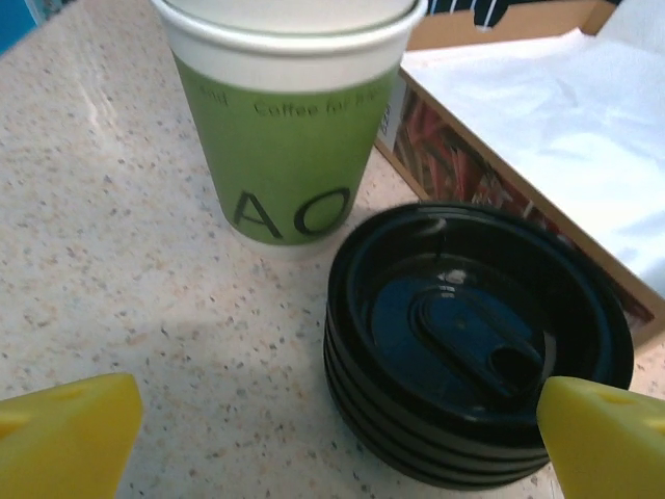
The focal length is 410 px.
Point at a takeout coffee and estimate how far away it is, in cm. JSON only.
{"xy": [478, 333], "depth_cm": 13.3}
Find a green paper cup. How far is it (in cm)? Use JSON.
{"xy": [286, 156], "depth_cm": 13.6}
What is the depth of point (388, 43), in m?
0.114
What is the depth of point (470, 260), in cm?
15.1
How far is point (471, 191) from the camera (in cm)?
18.8
